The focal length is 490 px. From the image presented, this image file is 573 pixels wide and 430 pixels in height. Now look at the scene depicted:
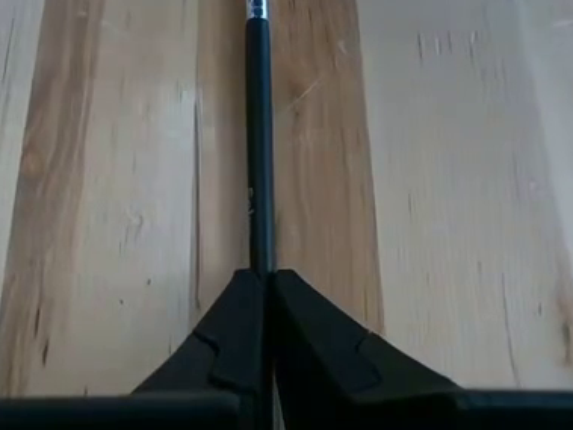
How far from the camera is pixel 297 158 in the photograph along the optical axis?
0.09 m

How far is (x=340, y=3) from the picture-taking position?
0.298 ft

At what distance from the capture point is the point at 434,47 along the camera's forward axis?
0.09 metres

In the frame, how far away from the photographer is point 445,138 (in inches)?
3.47

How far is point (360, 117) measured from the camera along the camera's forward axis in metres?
0.09

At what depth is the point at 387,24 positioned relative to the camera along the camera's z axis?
9.1cm

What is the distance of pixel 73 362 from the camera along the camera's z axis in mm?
75

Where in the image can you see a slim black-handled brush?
(259, 130)

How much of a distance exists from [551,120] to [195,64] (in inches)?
2.47

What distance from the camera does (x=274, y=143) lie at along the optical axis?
0.281ft

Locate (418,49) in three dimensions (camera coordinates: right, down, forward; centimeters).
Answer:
(2.3, -3.0, 9.0)

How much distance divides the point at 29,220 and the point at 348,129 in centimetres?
5.7

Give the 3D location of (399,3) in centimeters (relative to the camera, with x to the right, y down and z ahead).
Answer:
(2.0, -3.8, 9.2)
